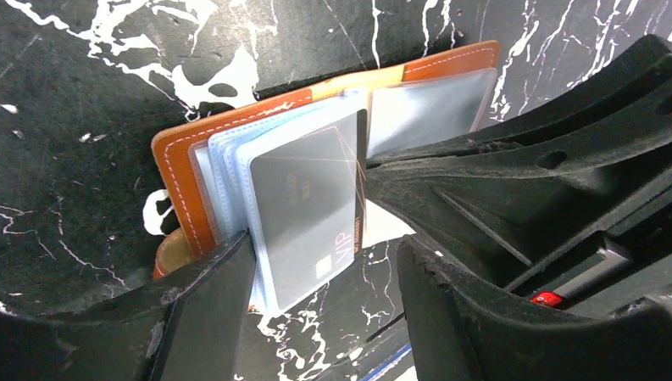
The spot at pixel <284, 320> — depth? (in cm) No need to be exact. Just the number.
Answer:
21
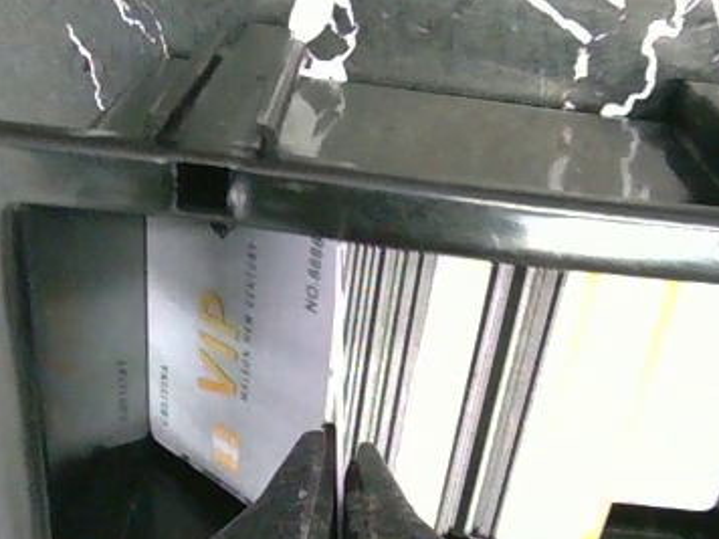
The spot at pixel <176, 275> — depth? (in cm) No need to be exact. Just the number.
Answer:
17
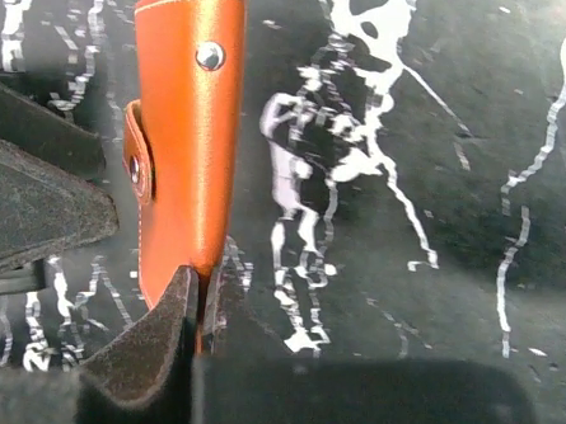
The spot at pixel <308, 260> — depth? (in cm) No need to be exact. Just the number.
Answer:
23
